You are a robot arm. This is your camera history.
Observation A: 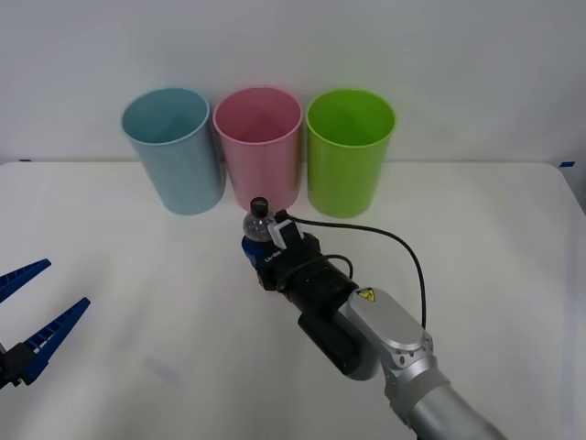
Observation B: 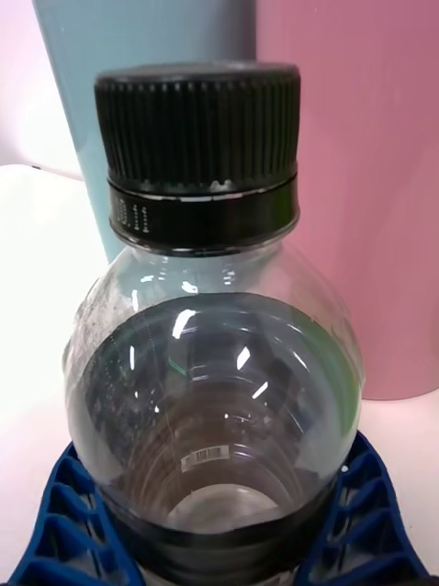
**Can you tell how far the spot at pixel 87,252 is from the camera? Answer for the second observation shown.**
The camera's distance to the spot at pixel 87,252 comes out to 38.8 cm.

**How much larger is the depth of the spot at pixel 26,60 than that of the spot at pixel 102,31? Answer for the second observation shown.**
Along the optical axis, the spot at pixel 26,60 is offset behind the spot at pixel 102,31 by 31.8 cm.

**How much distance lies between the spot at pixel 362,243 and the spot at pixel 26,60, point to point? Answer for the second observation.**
The distance of the spot at pixel 362,243 from the spot at pixel 26,60 is about 57.4 cm.

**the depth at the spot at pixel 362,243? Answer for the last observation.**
The range from the camera to the spot at pixel 362,243 is 16.1 cm.

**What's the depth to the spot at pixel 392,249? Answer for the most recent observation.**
The estimated depth of the spot at pixel 392,249 from the camera is 15.8 cm.

